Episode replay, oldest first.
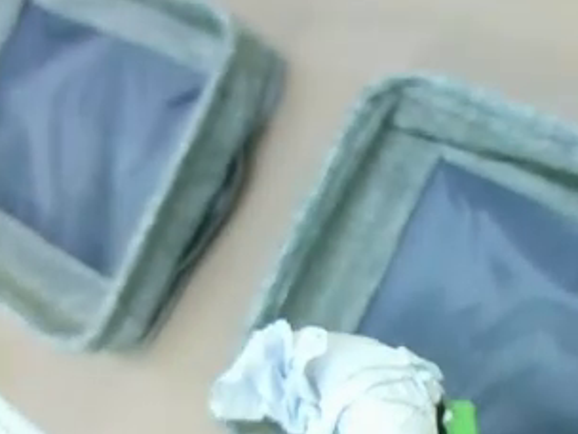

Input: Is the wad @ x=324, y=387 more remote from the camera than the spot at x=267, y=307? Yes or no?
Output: No.
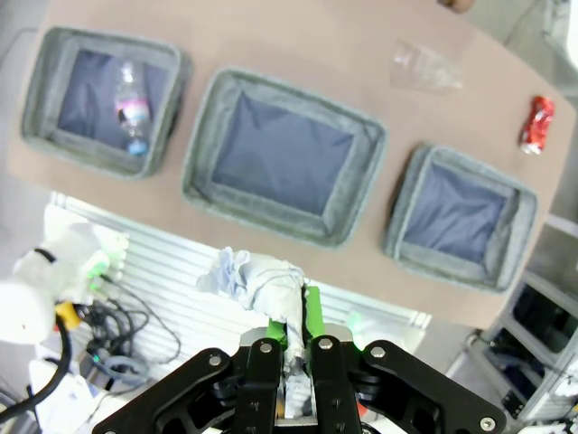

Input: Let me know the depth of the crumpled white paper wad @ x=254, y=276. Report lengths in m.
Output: 0.141
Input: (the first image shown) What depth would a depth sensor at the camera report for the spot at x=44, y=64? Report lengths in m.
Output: 0.513
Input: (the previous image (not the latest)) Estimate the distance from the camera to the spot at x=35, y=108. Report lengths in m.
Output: 0.511
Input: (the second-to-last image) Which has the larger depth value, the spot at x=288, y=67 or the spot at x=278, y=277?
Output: spot at x=288, y=67
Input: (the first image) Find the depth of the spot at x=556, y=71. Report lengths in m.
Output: 0.397
